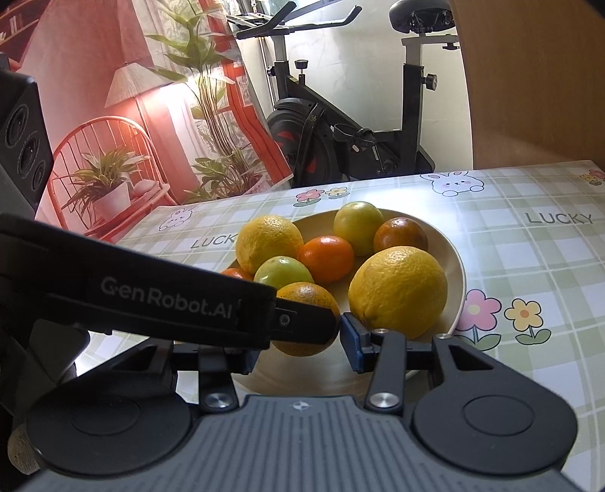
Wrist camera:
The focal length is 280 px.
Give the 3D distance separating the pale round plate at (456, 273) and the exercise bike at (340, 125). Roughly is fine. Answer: 0.75 metres
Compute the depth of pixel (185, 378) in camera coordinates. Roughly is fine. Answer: 0.18 metres
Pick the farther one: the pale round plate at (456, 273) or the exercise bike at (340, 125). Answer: The exercise bike
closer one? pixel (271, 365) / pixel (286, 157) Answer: Pixel (271, 365)
